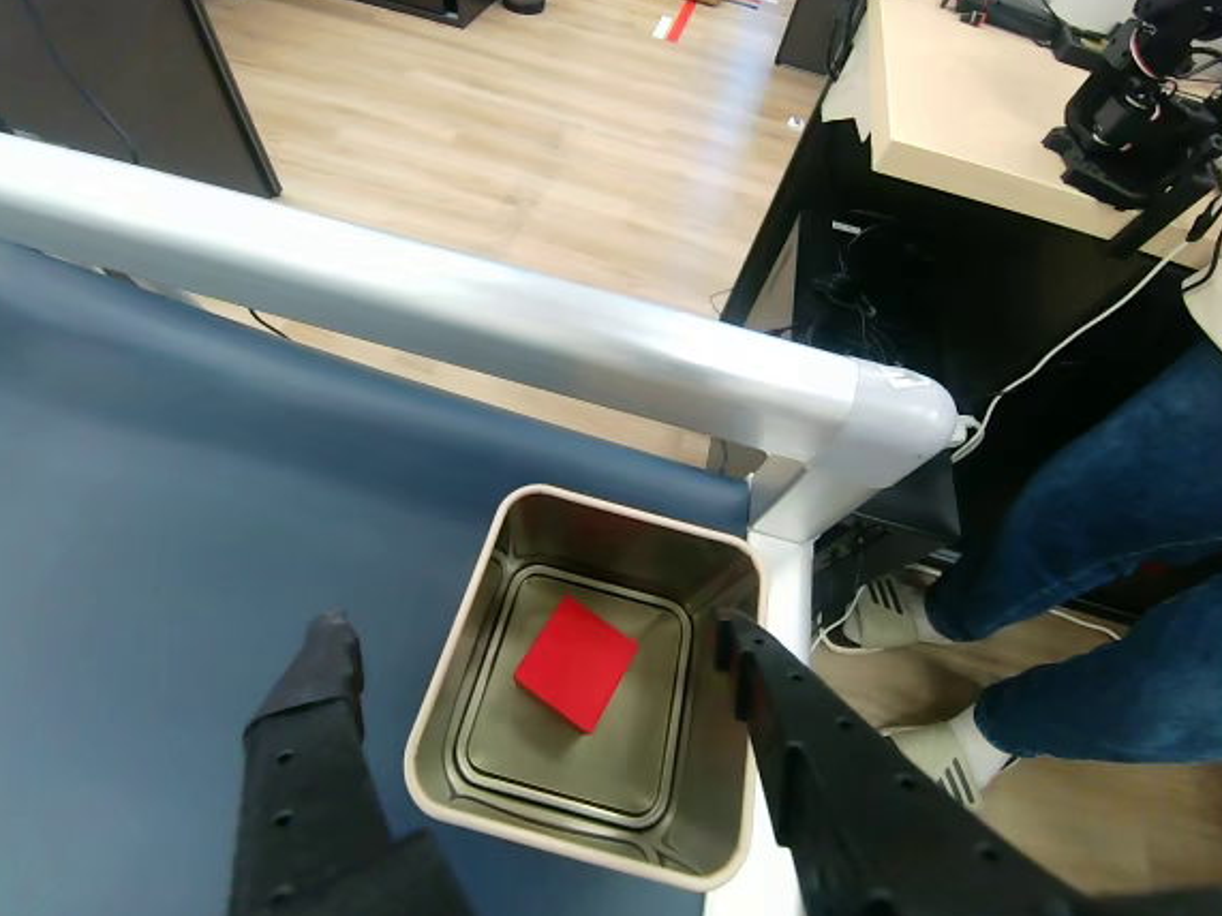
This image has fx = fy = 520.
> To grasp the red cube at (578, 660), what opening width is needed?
3.2 cm
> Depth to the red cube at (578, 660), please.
18.6 cm
